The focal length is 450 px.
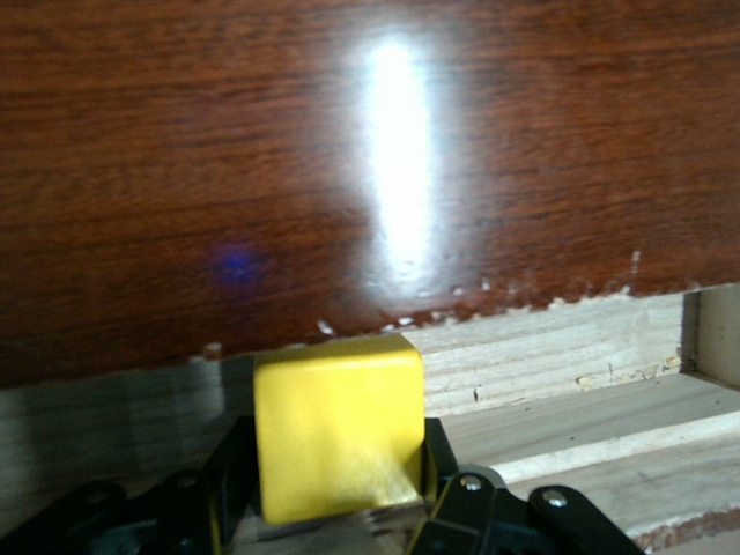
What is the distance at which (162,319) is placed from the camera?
81mm

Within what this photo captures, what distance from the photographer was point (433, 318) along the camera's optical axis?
0.092 metres

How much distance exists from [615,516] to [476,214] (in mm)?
110

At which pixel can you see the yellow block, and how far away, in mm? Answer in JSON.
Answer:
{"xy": [339, 422], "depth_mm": 129}

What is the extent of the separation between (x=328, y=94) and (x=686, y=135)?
8.2 cm

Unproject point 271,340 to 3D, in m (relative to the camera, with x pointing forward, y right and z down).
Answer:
(0.086, -0.019, 0.012)

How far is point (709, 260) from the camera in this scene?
0.106 m

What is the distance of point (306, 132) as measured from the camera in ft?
0.273

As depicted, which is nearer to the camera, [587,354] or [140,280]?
[140,280]

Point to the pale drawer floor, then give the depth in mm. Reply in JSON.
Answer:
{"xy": [600, 435], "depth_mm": 170}

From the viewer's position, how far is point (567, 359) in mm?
206

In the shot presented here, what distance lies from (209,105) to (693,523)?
17.3cm

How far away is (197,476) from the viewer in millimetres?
116

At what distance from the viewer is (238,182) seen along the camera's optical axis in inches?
3.22

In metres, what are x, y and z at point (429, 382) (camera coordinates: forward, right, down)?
(0.190, 0.024, 0.044)

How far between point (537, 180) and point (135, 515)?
12.2cm

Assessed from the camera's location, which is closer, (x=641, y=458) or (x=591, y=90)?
(x=591, y=90)

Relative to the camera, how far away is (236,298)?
3.30 inches
